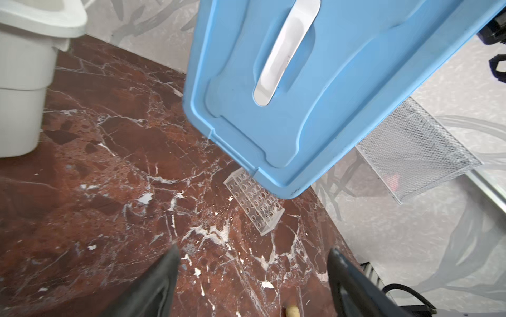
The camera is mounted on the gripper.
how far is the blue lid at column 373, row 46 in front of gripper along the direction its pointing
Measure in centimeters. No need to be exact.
Still 12 centimeters.
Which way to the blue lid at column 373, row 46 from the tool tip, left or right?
Hmm, right.
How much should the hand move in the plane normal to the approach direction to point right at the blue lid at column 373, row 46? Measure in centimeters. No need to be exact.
You'd move 11 centimeters to the right and 10 centimeters up.
